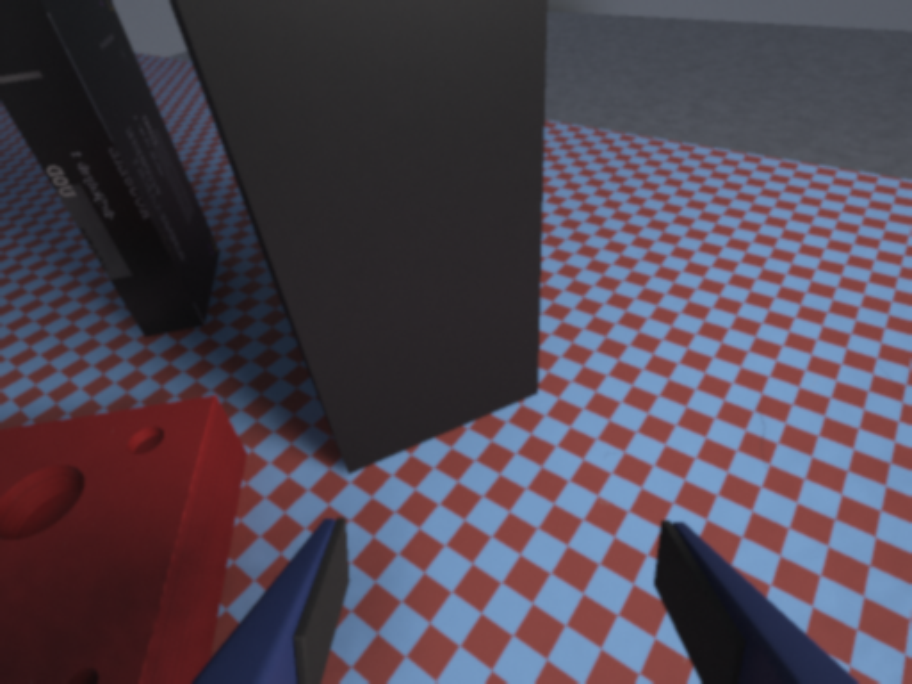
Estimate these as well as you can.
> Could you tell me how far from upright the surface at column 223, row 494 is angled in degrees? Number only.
0
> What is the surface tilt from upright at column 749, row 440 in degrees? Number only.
90
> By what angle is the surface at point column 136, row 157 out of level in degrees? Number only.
90
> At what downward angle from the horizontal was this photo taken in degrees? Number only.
41
